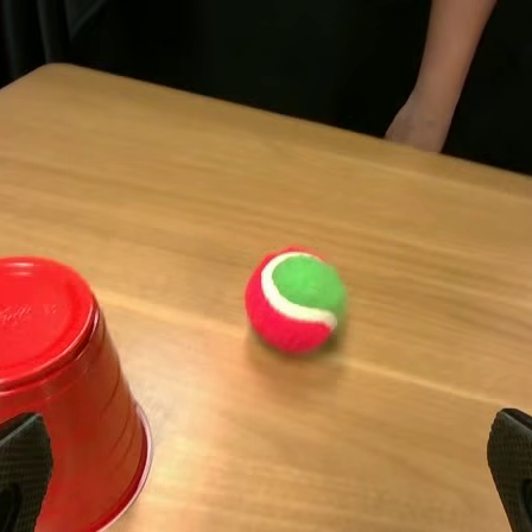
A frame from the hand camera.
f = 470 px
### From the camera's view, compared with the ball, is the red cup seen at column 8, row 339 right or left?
Left.

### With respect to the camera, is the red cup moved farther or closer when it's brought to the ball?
Farther.

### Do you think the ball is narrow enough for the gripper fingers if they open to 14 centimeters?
Yes.

